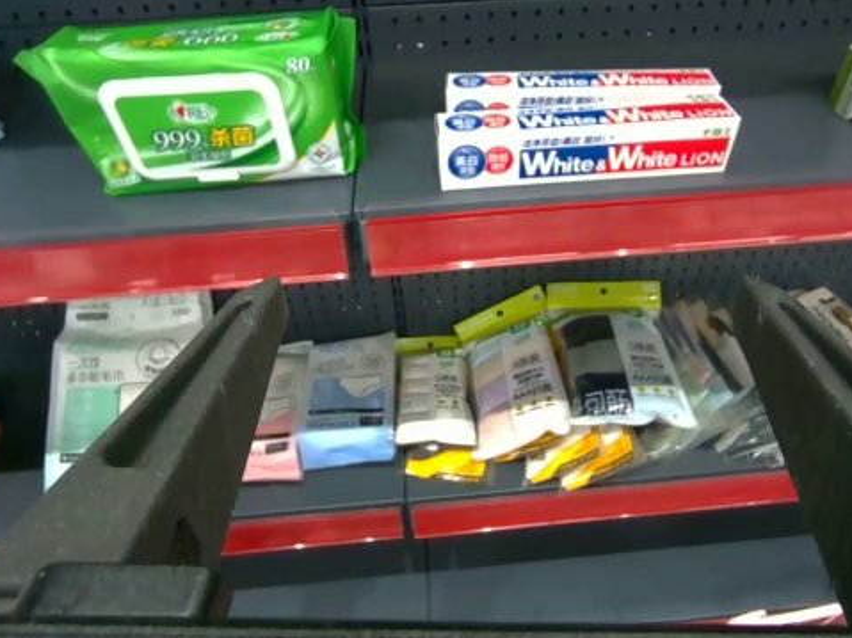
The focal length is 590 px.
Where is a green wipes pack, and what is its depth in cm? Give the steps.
Position in the image: (203, 103)
Endpoints: (59, 113), (350, 93)
Apparent span = √((350 − 59)² + (113 − 93)²) = 292 px
True span ≈ 19.1 cm
Distance from the camera = focal length × true span ÷ apparent span = 590 × 19.1 ÷ 292 = 38.6 cm
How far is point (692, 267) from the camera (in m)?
0.857
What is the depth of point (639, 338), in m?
0.757
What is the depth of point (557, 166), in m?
0.417
